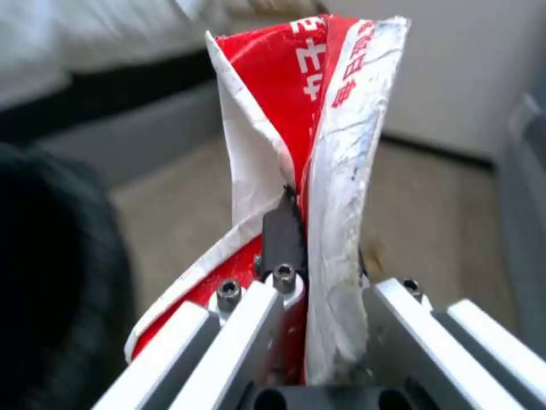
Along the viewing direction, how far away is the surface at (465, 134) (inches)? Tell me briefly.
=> Maybe 49.0 inches.
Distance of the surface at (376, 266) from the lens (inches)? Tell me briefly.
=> 29.9 inches from the camera.
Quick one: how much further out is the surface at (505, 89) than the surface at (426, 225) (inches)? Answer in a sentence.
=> The gap is 7.3 inches.
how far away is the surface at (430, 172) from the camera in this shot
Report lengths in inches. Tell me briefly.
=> Depth: 48.3 inches.
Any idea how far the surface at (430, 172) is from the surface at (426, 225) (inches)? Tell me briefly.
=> About 14.8 inches, straight-line.
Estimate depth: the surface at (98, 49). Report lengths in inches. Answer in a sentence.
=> I'd say 33.6 inches.
